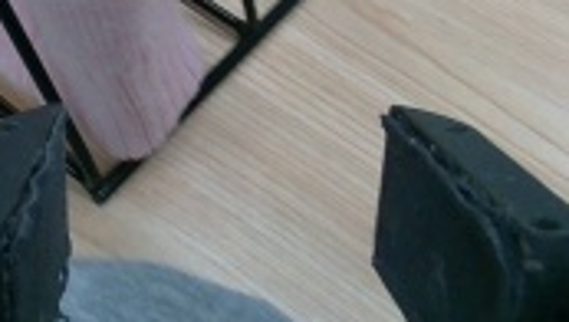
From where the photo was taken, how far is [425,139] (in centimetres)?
8.7

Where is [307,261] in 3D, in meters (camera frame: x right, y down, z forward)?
(0.005, 0.024, 0.176)

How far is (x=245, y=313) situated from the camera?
0.16 metres

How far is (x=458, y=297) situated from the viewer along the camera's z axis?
8.1cm

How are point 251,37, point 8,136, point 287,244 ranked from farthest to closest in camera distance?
point 251,37
point 287,244
point 8,136

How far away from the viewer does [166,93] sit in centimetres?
16.3

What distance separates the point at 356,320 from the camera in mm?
172

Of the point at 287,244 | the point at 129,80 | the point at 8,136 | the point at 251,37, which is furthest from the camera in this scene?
the point at 251,37

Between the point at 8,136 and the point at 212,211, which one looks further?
the point at 212,211

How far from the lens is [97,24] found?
133 mm

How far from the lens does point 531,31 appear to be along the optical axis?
22.3 centimetres

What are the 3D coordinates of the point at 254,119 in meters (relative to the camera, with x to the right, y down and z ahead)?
(-0.008, -0.011, 0.191)

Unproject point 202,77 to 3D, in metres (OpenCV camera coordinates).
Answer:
(-0.022, -0.022, 0.185)

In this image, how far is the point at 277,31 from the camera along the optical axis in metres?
0.21

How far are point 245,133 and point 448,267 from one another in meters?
0.11

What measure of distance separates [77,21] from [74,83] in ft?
0.07

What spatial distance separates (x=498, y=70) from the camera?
214mm

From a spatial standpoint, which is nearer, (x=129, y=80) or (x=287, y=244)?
(x=129, y=80)

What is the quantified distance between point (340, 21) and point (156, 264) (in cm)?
9.3

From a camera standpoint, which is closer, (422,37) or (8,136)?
(8,136)

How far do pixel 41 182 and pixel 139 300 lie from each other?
86mm

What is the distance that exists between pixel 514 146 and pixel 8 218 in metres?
0.16

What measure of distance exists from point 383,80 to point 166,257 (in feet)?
0.26
